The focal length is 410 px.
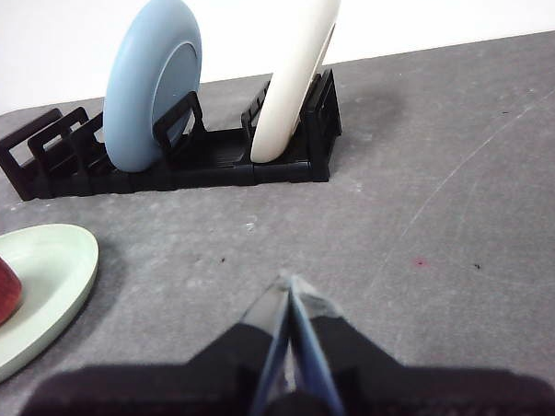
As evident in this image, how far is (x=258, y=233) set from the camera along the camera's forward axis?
375mm

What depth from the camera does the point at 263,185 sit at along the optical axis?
44.3cm

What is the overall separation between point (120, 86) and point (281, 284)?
31.1 cm

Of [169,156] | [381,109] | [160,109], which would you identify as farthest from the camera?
[381,109]

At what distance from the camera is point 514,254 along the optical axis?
0.283 m

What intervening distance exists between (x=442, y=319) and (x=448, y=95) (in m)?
0.362

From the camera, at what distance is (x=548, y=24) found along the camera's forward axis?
0.633 m

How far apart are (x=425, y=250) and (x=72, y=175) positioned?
0.436 meters

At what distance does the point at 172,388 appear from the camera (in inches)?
2.13

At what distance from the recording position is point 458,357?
23.3 cm

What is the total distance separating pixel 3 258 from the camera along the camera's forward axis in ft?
1.372

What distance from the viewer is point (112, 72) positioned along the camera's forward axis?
1.199 feet

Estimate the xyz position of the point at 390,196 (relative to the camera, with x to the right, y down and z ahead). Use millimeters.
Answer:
(103, -10, 373)

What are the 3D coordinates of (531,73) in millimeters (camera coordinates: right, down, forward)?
(324, -172, 521)

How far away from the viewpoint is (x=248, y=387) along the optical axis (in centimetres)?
6.6

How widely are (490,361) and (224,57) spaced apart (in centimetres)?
69.9

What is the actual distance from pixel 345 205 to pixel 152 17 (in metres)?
0.244

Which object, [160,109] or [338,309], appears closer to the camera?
[338,309]

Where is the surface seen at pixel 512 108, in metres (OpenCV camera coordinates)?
(0.262, -0.112, 0.456)

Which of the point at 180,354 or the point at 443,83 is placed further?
the point at 443,83

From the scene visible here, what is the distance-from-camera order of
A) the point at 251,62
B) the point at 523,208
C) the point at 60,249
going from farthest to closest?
the point at 251,62 > the point at 60,249 > the point at 523,208

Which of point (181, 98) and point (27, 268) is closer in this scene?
point (27, 268)

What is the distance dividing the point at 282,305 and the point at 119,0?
2.689ft
